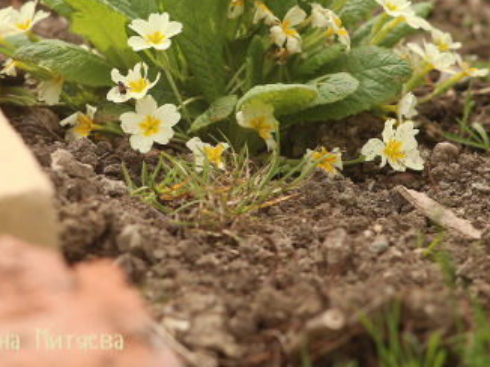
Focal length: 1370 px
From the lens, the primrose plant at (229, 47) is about 76.4 centimeters away.
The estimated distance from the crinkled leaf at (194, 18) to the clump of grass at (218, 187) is 9.4 centimeters.
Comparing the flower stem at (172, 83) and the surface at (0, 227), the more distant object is the flower stem at (172, 83).
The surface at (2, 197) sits 56.4 centimeters from the camera.
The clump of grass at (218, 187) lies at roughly 68.9 centimeters from the camera.
